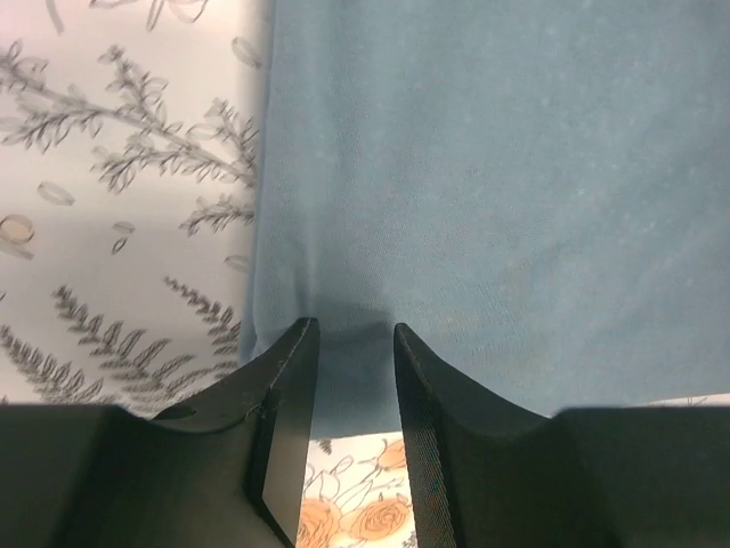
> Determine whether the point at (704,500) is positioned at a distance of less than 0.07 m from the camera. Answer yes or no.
Yes.
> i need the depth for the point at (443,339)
0.173 m.
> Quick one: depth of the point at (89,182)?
0.118 m.
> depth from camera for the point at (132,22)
0.107 m.
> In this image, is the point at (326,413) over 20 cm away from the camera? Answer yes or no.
No.
